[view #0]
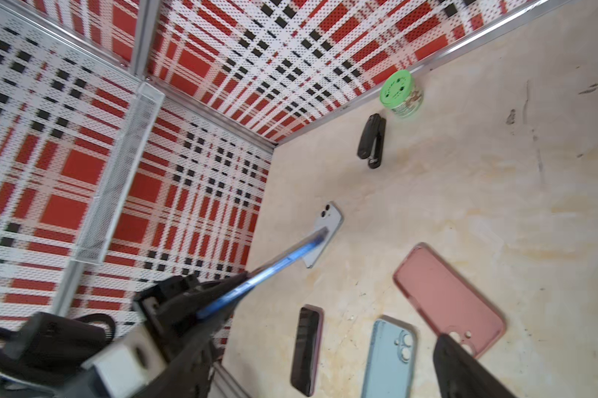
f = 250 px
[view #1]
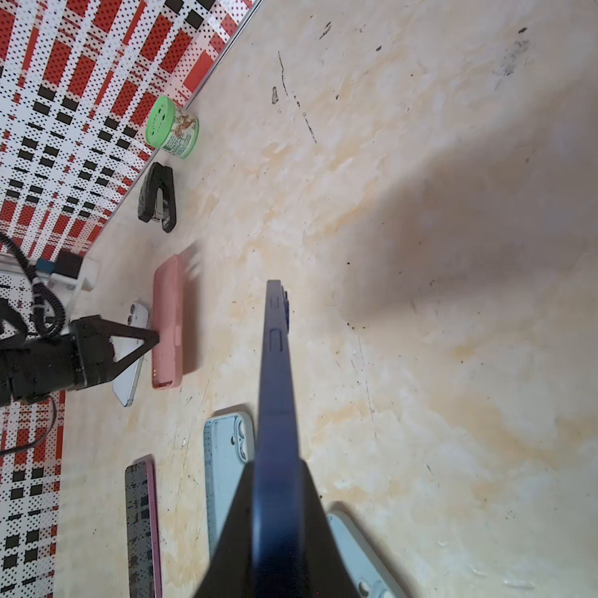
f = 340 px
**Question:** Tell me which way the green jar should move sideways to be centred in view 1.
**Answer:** Right

